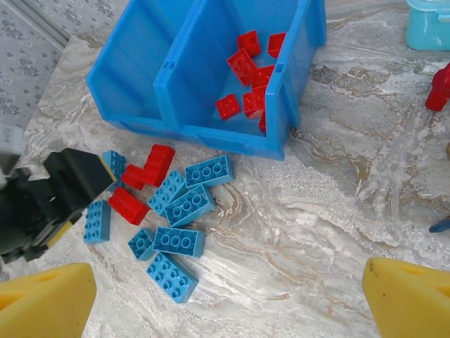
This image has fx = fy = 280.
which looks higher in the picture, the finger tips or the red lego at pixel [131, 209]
The red lego at pixel [131, 209]
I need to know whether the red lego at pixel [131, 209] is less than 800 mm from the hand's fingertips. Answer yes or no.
Yes
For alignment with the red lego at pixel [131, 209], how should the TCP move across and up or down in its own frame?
Left 139 mm / down 154 mm
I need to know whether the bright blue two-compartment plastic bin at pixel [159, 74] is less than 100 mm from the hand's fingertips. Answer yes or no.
No
